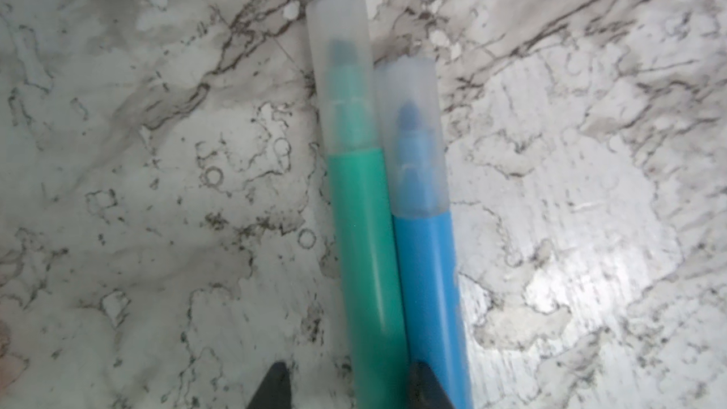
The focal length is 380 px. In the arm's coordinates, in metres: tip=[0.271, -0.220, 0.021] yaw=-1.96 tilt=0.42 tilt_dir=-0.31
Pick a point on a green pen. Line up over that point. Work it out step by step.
Green pen: pixel (368, 266)
Where the gripper would land: (346, 368)
Gap right in the picture: about 0.005 m
Gap up in the picture: about 0.027 m
Picture right, in the arm's axes = (cos(yaw), sin(yaw)) = (cos(-1.96), sin(-1.96)) = (-0.379, -0.925)
Picture up, in the arm's axes = (-sin(yaw), cos(yaw)) = (0.925, -0.379)
Move = gap right * picture right + gap up * picture up = 0.005 * (-0.379, -0.925) + 0.027 * (0.925, -0.379) = (0.023, -0.015) m
New position = tip + move = (0.271, -0.220) + (0.023, -0.015) = (0.294, -0.235) m
Length of the move = sqrt(0.023^2 + (-0.015)^2) = 0.027 m
Already lined up (within 0.02 m)? 0.027 >= 0.02, so no
